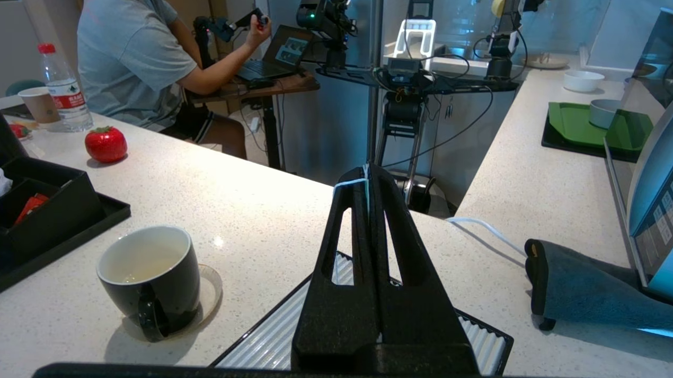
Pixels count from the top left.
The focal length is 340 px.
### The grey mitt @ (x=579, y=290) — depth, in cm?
35.7

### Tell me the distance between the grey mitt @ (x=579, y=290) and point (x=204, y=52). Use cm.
140.1

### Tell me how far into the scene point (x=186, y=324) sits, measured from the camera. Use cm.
39.0

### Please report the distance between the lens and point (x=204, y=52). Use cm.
133.8

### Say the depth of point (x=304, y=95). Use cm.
188.7

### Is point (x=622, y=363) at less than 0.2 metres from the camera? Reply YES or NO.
NO

